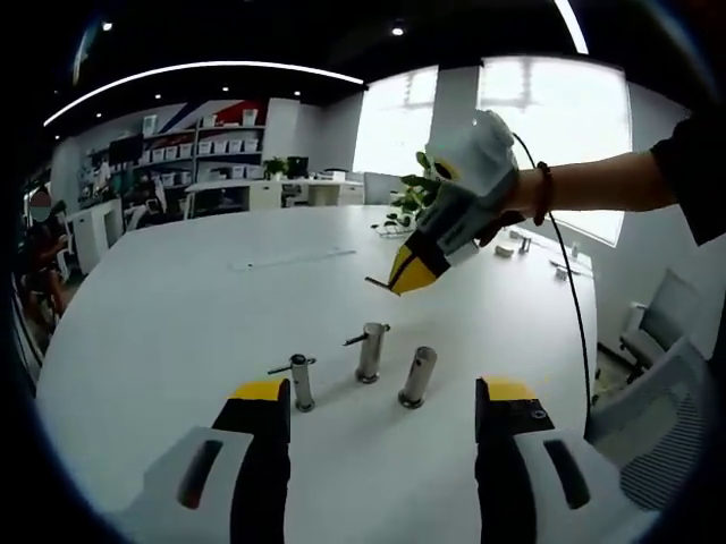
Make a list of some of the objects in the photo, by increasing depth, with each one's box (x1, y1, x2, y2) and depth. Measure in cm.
- metal cylinder: [290, 354, 315, 413]; 16.3 cm
- metal cylinder: [398, 347, 437, 409]; 20.4 cm
- metal cylinder: [355, 323, 389, 384]; 22.8 cm
- green potted plant: [382, 152, 440, 230]; 81.4 cm
- green potted plant: [263, 156, 287, 180]; 292.9 cm
- white storage bin: [199, 142, 212, 155]; 332.3 cm
- white storage bin: [213, 139, 227, 154]; 353.9 cm
- white storage bin: [242, 109, 258, 127]; 373.4 cm
- white storage bin: [244, 138, 259, 152]; 400.3 cm

